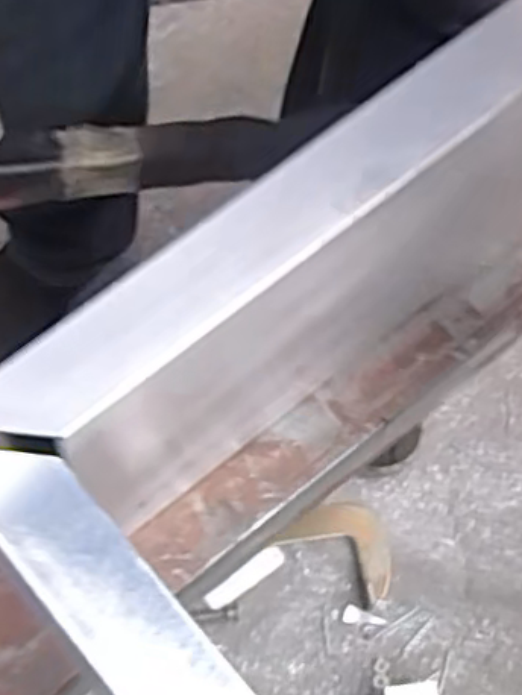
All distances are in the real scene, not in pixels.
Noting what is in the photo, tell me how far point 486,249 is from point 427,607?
517 mm

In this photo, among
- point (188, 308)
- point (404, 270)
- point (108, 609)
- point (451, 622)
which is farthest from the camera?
point (451, 622)

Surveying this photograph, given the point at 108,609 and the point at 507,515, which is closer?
the point at 108,609

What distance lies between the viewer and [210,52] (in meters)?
1.207

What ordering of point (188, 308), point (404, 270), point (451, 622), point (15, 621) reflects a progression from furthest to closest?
point (451, 622), point (404, 270), point (15, 621), point (188, 308)

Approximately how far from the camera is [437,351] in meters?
0.469

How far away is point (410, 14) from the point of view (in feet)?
2.175

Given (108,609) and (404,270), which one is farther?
(404,270)

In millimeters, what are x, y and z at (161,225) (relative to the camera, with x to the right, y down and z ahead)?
(-114, -132, 1069)

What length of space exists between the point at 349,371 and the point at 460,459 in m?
0.571

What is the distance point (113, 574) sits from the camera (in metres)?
0.251

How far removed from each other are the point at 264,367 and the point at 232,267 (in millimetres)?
162

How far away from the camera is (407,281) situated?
0.486 metres

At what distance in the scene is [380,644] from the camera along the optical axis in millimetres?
886

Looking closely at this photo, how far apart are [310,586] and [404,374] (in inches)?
20.09

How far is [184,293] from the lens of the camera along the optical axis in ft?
0.976

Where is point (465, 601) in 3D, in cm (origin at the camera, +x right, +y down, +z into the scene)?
(20.2, 25.4, 91.8)

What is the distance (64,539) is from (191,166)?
34.9cm

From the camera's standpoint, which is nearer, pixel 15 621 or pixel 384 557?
pixel 15 621

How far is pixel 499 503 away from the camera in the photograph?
3.206 ft

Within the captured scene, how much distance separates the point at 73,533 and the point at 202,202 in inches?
34.35

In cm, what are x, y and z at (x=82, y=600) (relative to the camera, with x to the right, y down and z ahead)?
(-4.9, 7.0, 24.6)

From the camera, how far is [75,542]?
253mm
